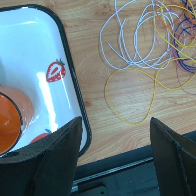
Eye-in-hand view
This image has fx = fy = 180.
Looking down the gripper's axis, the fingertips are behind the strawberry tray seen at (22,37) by 178 mm.
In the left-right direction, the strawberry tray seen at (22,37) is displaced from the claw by 155 mm to the left.
